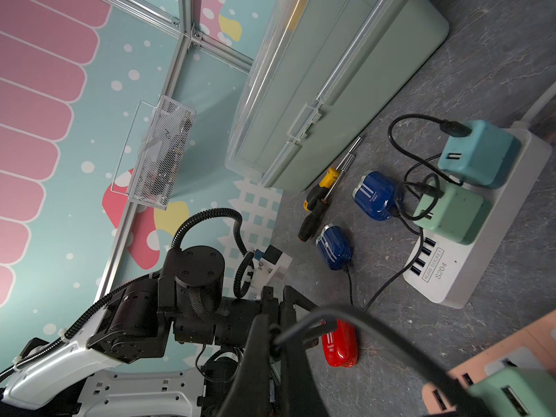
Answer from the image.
Query: how far away is the spot at pixel (x=523, y=292) from the camera in this shot
Roughly is fine.
Result: Approximately 8 inches.
Query: How far off is the spot at pixel (x=459, y=26) from whoever took this picture? Roughly is fine.
Result: Approximately 12 inches.
Query: Is the spot at pixel (x=470, y=68) nearer than 6 inches to the camera or not? (yes/no)
Result: No.
Query: The spot at pixel (x=41, y=241) or the spot at pixel (x=521, y=62), which one's closer?
Result: The spot at pixel (x=521, y=62).
Query: Measured from the camera, is the spot at pixel (x=333, y=33) farther than the spot at pixel (x=191, y=96)? (yes/no)
Result: No.
Query: How far is the spot at pixel (x=521, y=62) located from the spot at pixel (x=41, y=241)? Roughly is fine.
Result: Approximately 38 inches.
